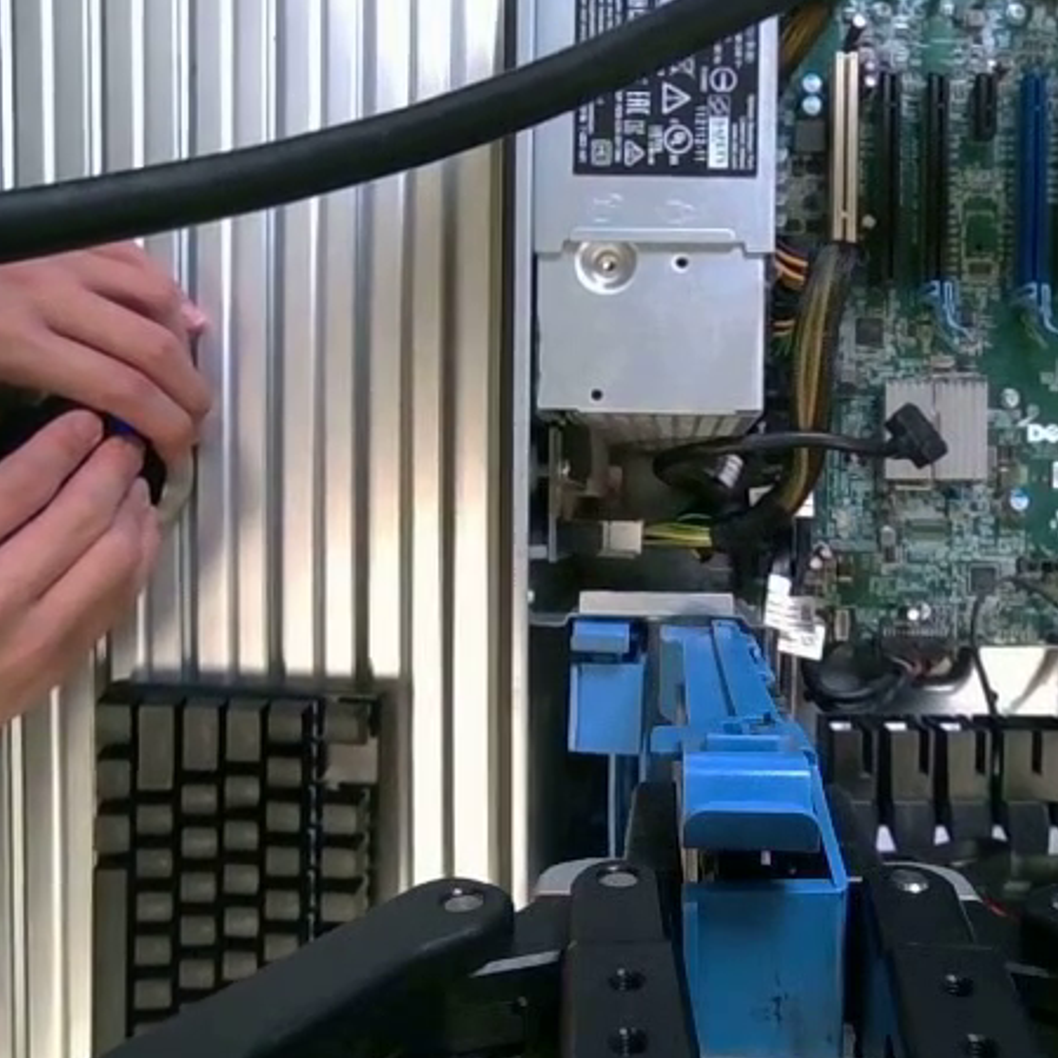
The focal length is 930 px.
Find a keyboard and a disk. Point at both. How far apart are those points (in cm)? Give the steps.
Keyboard: at (236, 804), depth ≈ 39.4 cm
Disk: at (743, 804), depth ≈ 11.9 cm
Gap across the image ≈ 20.9 cm
Depth gap = 39.4 - 11.9 = 27.5 cm
Distance = sqrt(gap across the image^2 + depth gap^2) = sqrt(20.9^2 + 27.5^2) = 34.5 cm
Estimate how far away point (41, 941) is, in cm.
43.2
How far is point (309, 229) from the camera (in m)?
0.42
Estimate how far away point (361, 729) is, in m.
0.40
